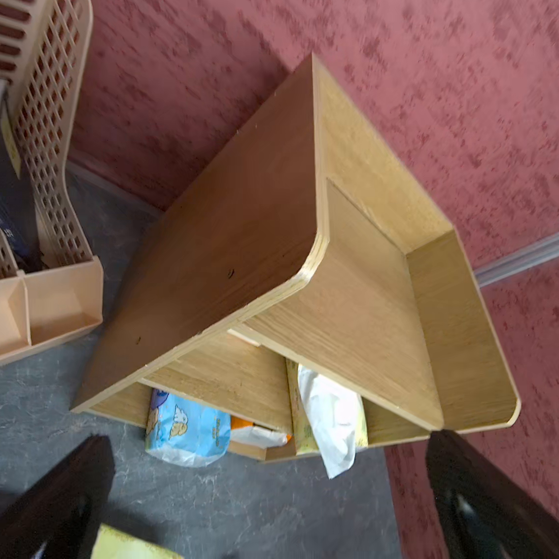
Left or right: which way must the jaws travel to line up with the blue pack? left
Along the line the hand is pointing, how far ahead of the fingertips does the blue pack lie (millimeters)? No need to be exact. approximately 236 mm
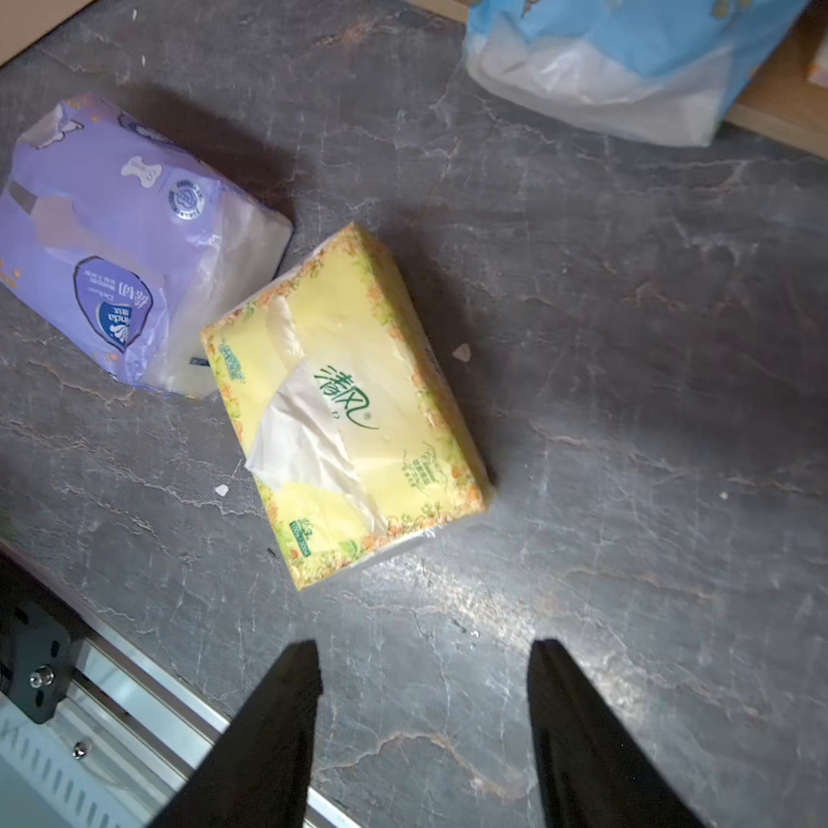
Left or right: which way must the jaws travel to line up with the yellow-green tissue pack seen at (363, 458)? left
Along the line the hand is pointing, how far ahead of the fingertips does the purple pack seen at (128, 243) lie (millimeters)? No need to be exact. approximately 155 mm
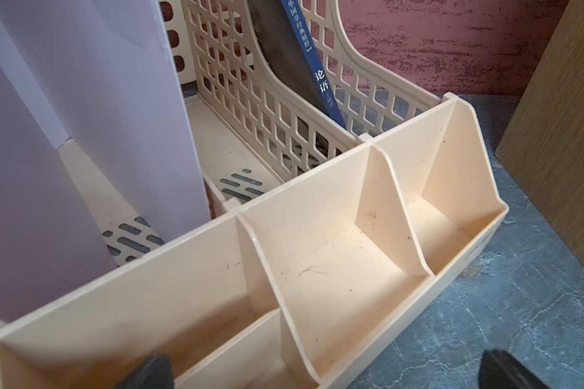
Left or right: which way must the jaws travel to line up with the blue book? left
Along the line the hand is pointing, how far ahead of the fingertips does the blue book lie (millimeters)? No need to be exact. approximately 123 mm
